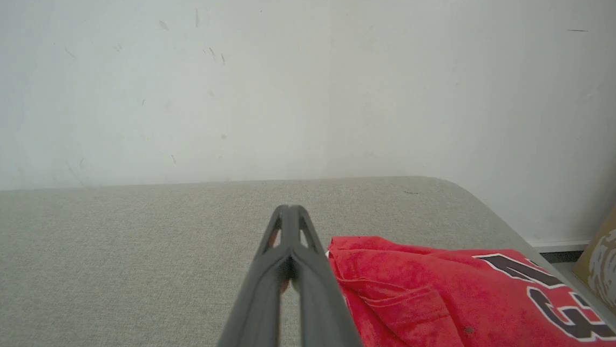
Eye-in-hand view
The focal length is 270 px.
Operator: is the camera less than 0.18 m away from the point at (242, 209)
1) Yes 2) No
Robot: 2) No
Operator: is the camera less than 0.5 m away from the point at (115, 273)
1) No 2) Yes
Robot: 2) Yes
Operator: is the camera less than 0.7 m away from the point at (17, 232)
1) Yes 2) No
Robot: 1) Yes
Operator: is the camera less than 0.3 m away from the point at (325, 167)
1) No 2) Yes
Robot: 1) No
